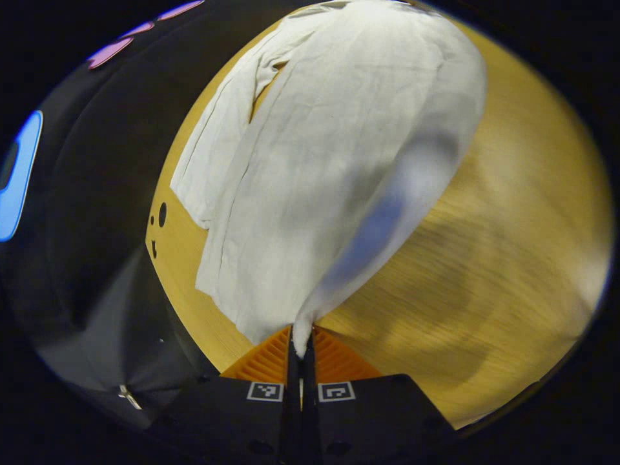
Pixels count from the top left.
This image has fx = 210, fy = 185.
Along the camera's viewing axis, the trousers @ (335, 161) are 13.2 cm out.
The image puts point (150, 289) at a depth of 42.8 cm.
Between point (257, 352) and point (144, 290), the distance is 53.8 cm.
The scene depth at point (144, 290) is 41.2 cm.
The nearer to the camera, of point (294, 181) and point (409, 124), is point (409, 124).
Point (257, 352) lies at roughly 9.5 cm from the camera.
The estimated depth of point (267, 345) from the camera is 10.5 cm.
